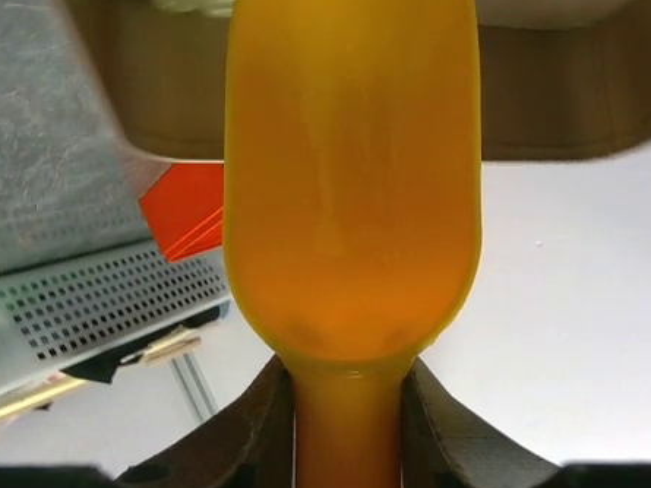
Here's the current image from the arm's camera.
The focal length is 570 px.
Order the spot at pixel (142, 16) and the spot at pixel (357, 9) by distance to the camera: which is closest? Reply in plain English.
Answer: In the comparison between the spot at pixel (142, 16) and the spot at pixel (357, 9), the closer to the camera is the spot at pixel (357, 9).
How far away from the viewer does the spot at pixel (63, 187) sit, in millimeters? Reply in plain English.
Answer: The spot at pixel (63, 187) is at a depth of 403mm.
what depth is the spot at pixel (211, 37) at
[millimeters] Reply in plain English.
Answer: Seen from the camera, the spot at pixel (211, 37) lies at a depth of 193mm.
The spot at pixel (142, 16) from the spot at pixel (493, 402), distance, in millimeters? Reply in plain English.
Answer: The segment joining the spot at pixel (142, 16) and the spot at pixel (493, 402) has a length of 610mm.
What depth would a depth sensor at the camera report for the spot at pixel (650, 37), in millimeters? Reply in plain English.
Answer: Along the camera's viewing axis, the spot at pixel (650, 37) is 198mm out.
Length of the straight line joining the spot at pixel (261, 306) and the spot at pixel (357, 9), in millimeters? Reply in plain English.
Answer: The vector from the spot at pixel (261, 306) to the spot at pixel (357, 9) has a length of 59mm.
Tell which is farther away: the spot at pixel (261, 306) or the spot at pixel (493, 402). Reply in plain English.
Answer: Of the pair the spot at pixel (261, 306) and the spot at pixel (493, 402), the one farther out is the spot at pixel (493, 402).
